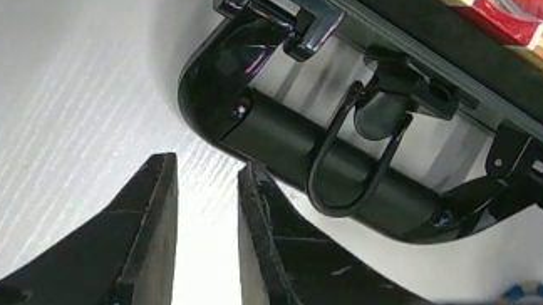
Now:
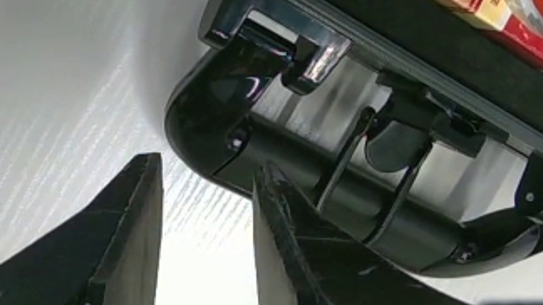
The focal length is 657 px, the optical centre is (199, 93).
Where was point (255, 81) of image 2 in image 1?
[261, 49]
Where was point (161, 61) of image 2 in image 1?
[174, 39]
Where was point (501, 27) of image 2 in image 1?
[471, 3]
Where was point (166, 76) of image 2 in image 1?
[178, 53]
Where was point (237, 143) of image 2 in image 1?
[241, 110]
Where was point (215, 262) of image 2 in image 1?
[218, 226]
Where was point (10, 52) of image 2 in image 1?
[41, 27]
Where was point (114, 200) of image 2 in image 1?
on the gripper
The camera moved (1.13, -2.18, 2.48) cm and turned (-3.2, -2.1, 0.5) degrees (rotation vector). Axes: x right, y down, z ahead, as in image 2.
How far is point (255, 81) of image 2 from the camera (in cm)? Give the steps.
In image 1: (261, 49)
Lens distortion: small
With the camera's turn undone = (261, 49) rotated by (3.2, 2.1, -0.5) degrees = (285, 11)
Parallax in y = 11 - 81 = -70 px
Pixels from centre = 11 - 93 = -82 px
Depth = (focal length * move down - pixels from centre * move ahead) / parallax = (657 * (-2.18) - (-82) * 2.48) / (-70) = (-1432.26 - (-203.36)) / (-70) = -1228.9 / (-70) = 17.6 cm
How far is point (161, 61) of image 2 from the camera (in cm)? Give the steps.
In image 1: (174, 39)
Lens distortion: small
With the camera's turn undone = (174, 39) rotated by (3.2, 2.1, -0.5) degrees = (197, 2)
Parallax in y = 2 - 61 = -59 px
Pixels from centre = 2 - 93 = -91 px
Depth = (focal length * move down - pixels from centre * move ahead) / parallax = (657 * (-2.18) - (-91) * 2.48) / (-59) = (-1432.26 - (-225.68)) / (-59) = -1206.58 / (-59) = 20.5 cm
